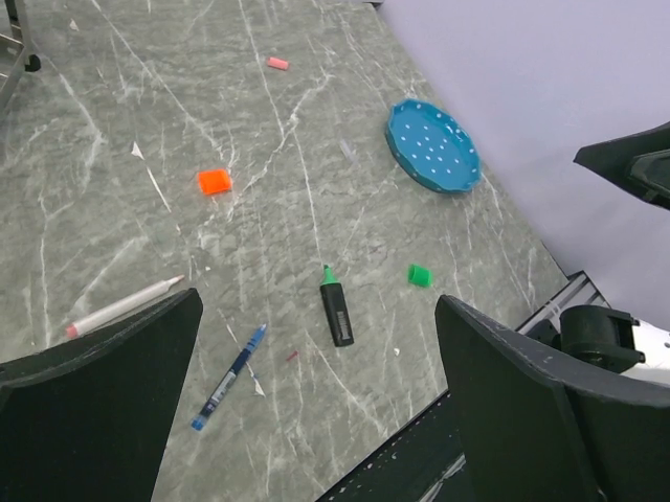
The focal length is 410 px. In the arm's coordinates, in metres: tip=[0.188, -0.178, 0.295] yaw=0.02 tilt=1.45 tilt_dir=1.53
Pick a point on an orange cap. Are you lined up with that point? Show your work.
Orange cap: pixel (215, 182)
Where the gripper would land if lowered vertically: (183, 420)
Offset right in the image: about -0.019 m, after correcting for the viewing angle (in raw pixels, the point is right of the landing spot)
Offset up in the image: about 0.266 m
Image right, in the arm's axes = (cos(yaw), sin(yaw)) = (cos(0.02), sin(0.02)) = (1.000, 0.020)
Image up, in the arm's axes = (-sin(yaw), cos(yaw)) = (-0.020, 1.000)
Move = offset right * image right + offset up * image up = -0.019 * (1.000, 0.020) + 0.266 * (-0.020, 1.000) = (-0.024, 0.266) m
Target = tip + move = (0.188, -0.178) + (-0.024, 0.266) = (0.164, 0.088) m
Distance to move = sqrt((-0.024)^2 + 0.266^2) = 0.267 m
Lined up (within 0.02 m)? 0.267 >= 0.02, so no
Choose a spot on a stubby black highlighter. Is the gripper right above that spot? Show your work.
Stubby black highlighter: pixel (331, 288)
Where the gripper would land if lowered vertically: (183, 420)
Offset right in the image: about 0.134 m
Offset up in the image: about 0.157 m
Image right, in the arm's axes = (cos(yaw), sin(yaw)) = (cos(0.02), sin(0.02)) = (1.000, 0.020)
Image up, in the arm's axes = (-sin(yaw), cos(yaw)) = (-0.020, 1.000)
Move = offset right * image right + offset up * image up = 0.134 * (1.000, 0.020) + 0.157 * (-0.020, 1.000) = (0.131, 0.160) m
Target = tip + move = (0.188, -0.178) + (0.131, 0.160) = (0.319, -0.018) m
Distance to move = sqrt(0.131^2 + 0.160^2) = 0.207 m
Lined up (within 0.02 m)? 0.207 >= 0.02, so no
